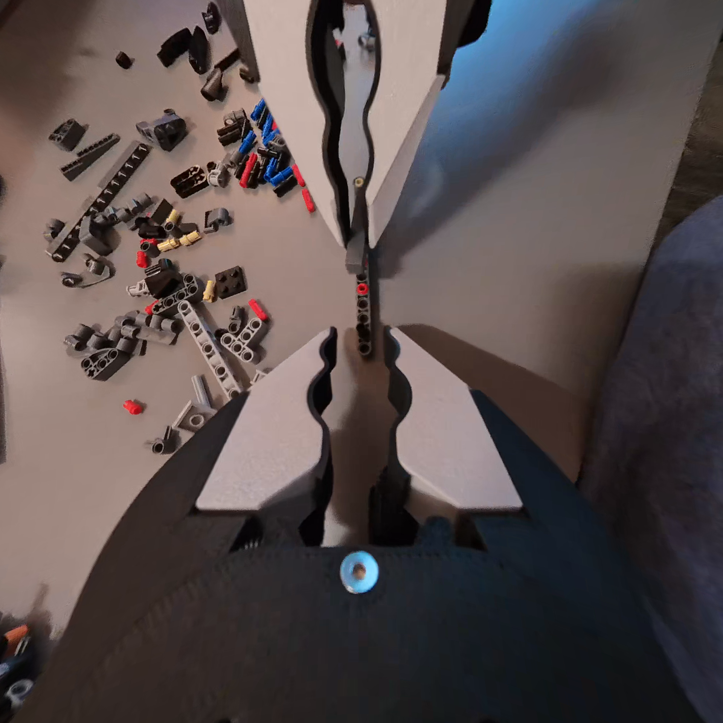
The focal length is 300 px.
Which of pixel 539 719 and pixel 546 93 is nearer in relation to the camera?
pixel 539 719

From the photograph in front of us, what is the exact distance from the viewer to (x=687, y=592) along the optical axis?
0.08 m

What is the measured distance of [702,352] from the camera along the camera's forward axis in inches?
3.86

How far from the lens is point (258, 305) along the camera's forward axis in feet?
0.58

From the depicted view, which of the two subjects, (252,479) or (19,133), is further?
(19,133)

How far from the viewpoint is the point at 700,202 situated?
864mm

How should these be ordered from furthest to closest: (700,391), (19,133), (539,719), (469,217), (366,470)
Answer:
(19,133), (469,217), (366,470), (700,391), (539,719)

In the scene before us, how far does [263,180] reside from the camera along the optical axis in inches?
7.70

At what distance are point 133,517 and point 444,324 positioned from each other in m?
0.14

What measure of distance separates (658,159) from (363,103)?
17.1 cm

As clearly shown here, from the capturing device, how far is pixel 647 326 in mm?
120

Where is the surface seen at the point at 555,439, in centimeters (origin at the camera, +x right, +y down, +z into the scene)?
(8.7, 3.5, 13.5)

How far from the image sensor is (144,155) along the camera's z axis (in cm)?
22.0

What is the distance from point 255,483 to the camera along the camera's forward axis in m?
0.07

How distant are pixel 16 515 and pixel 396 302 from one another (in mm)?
244

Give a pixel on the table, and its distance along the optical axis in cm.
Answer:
(508,234), 16.1 cm

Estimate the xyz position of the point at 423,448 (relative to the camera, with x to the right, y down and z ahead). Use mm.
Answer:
(15, 21, 75)

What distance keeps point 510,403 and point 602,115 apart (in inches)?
6.68
